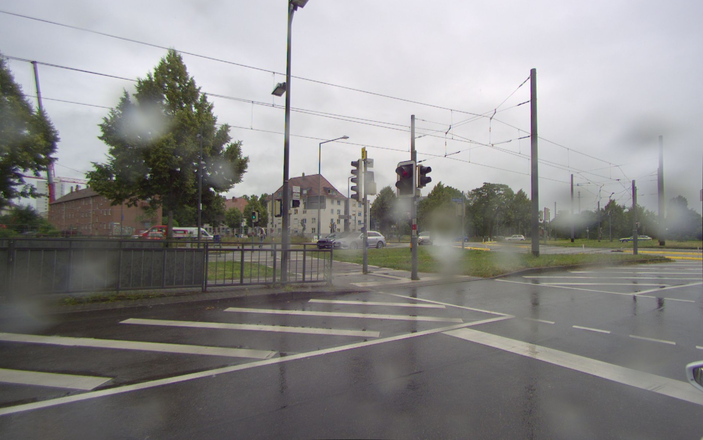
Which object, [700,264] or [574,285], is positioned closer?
[574,285]

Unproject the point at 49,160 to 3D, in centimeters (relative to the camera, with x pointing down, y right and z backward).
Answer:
(-423, -2159, -2555)

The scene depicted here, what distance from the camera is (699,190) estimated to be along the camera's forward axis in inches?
983

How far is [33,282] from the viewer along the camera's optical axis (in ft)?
19.0

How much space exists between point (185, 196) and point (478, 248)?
24.4 metres

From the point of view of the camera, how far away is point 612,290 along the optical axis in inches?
318

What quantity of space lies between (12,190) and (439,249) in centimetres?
2995

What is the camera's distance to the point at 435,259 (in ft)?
50.9

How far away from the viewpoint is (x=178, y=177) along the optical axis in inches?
1060

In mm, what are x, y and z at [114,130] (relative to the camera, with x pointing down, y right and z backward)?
(-6450, -17480, -26297)

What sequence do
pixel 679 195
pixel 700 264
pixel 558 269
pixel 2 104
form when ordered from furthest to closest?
pixel 679 195 → pixel 2 104 → pixel 700 264 → pixel 558 269

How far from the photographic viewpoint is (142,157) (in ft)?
84.9

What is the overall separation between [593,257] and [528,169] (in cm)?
490

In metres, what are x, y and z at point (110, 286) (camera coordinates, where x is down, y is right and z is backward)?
(1.07, -4.25, -6.29)

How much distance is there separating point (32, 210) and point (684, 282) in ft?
343

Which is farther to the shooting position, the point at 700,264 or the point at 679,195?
the point at 679,195

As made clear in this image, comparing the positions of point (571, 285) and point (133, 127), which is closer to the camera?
point (571, 285)

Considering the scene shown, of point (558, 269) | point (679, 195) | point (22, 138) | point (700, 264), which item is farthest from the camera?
point (679, 195)

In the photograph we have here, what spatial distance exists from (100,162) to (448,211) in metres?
62.0

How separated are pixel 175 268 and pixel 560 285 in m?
8.68

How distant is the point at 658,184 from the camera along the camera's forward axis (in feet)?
95.8

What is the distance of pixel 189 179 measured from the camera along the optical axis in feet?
87.5

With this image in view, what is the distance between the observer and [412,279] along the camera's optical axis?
964cm
